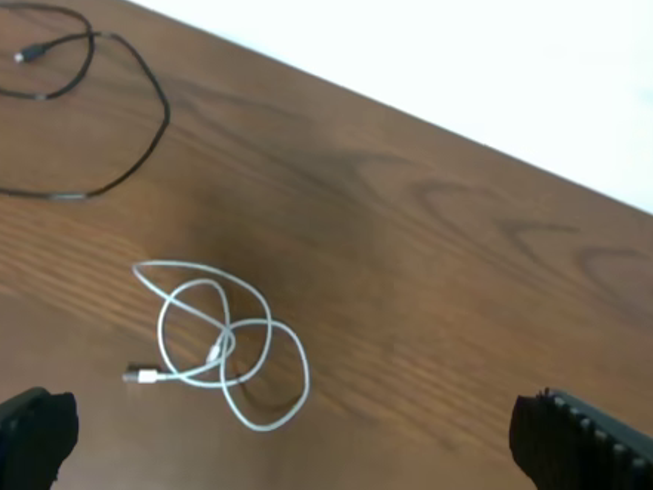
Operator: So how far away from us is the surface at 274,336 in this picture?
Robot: About 0.434 meters.
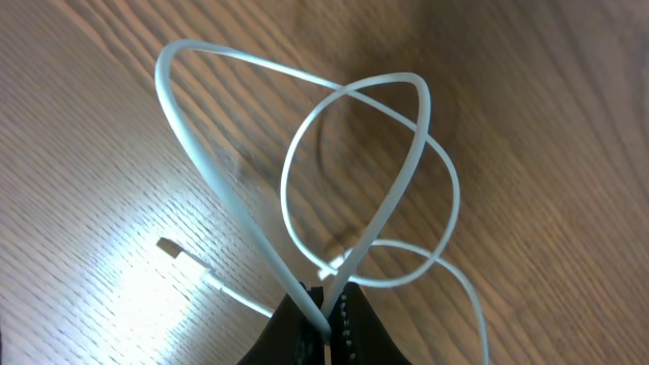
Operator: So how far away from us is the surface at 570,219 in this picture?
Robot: About 0.244 meters.
